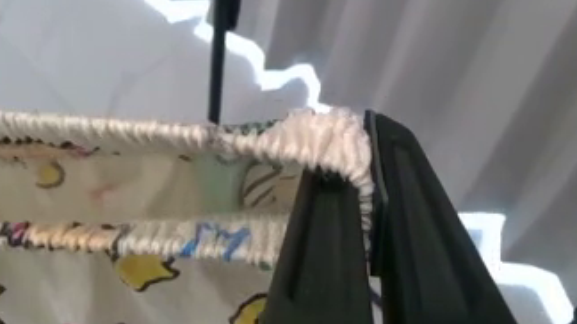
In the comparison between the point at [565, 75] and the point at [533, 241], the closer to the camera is the point at [565, 75].
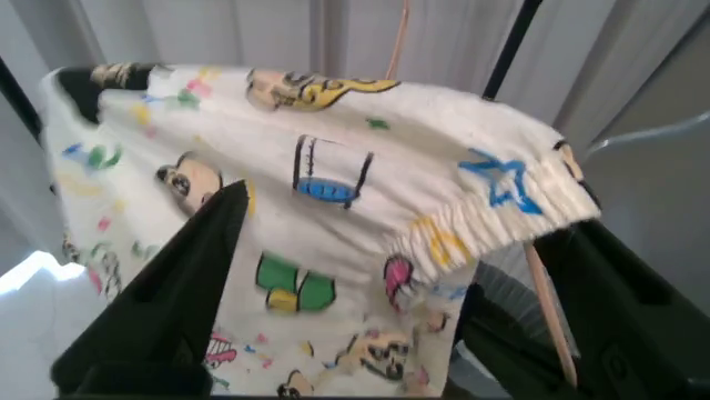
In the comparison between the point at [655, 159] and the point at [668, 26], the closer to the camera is the point at [668, 26].
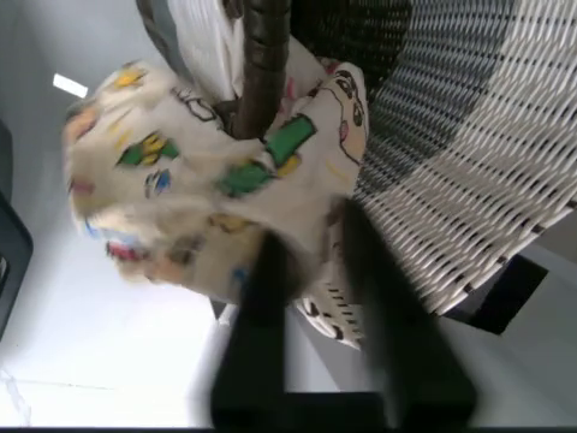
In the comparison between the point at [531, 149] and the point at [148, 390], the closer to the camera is the point at [531, 149].
